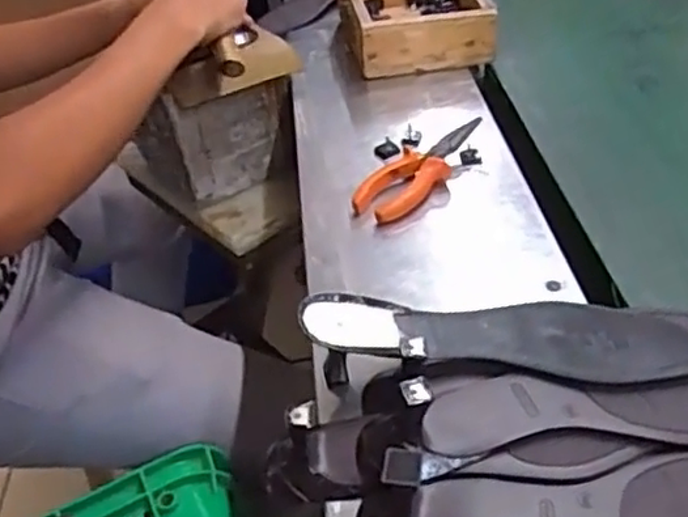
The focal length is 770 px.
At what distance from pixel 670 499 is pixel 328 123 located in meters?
0.488

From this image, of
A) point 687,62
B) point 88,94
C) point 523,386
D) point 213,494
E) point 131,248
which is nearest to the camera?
point 523,386

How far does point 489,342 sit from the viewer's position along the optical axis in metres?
0.496

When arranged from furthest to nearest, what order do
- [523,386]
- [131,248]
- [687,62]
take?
[131,248] → [687,62] → [523,386]

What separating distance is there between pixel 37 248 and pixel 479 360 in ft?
1.704

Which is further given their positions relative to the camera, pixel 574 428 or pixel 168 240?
pixel 168 240

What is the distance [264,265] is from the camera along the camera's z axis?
1.206 metres

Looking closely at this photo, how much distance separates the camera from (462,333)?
1.650 ft

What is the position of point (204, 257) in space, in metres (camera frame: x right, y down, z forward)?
(-0.210, -0.003, 1.180)

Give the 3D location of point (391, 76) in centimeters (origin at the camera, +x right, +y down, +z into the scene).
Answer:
(5.3, -20.1, 84.3)

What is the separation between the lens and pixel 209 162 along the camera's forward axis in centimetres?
86.2

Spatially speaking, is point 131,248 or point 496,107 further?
point 131,248

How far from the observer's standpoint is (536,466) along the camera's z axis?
436 millimetres

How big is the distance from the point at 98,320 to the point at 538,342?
0.451m

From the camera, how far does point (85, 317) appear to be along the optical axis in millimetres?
763

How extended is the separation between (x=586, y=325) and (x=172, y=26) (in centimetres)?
43.2

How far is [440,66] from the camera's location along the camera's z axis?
2.754 feet

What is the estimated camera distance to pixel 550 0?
98.9cm

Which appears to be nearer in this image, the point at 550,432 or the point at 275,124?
the point at 550,432

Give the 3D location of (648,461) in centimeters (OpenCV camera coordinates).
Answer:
(17.2, 11.4, 43.5)

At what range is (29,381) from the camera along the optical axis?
710 millimetres

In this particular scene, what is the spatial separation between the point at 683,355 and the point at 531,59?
0.462m

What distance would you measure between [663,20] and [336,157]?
1.609 ft
